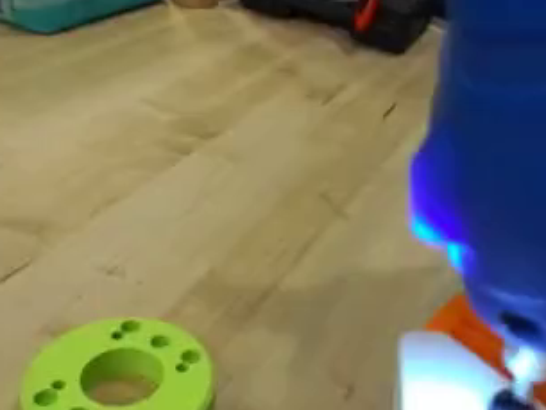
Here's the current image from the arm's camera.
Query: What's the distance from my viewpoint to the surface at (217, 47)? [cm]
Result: Approximately 78.1 cm.
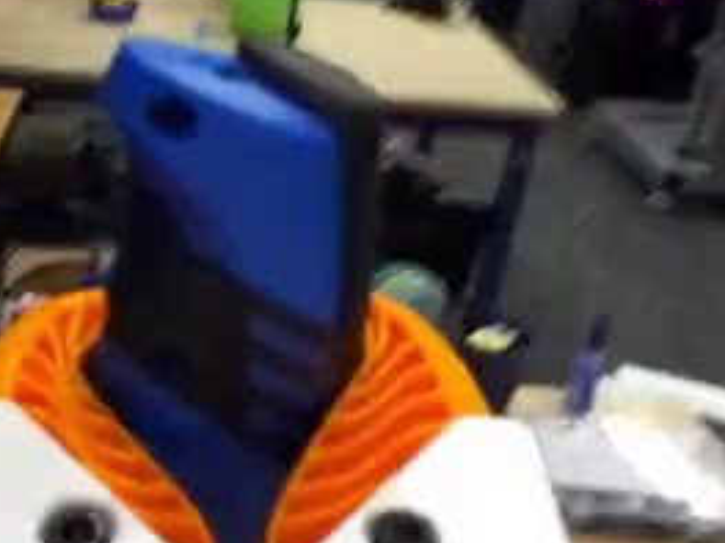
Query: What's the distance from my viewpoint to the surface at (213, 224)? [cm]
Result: Approximately 16.6 cm.
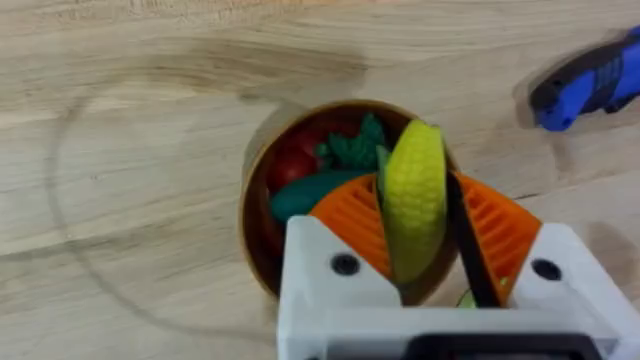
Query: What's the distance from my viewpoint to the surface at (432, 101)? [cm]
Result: Approximately 32.1 cm.
